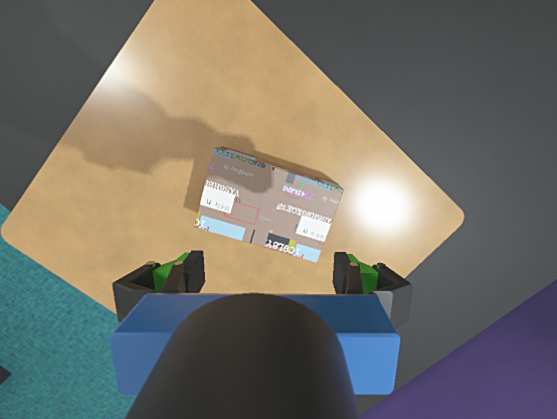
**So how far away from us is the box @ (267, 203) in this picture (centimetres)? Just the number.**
28.4

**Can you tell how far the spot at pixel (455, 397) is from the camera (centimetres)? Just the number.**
50.0

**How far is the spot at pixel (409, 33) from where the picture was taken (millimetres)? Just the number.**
275

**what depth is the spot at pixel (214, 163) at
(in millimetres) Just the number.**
274

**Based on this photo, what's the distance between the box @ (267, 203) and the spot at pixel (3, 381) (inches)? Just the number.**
67.0

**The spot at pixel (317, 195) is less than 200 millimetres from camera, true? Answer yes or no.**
No

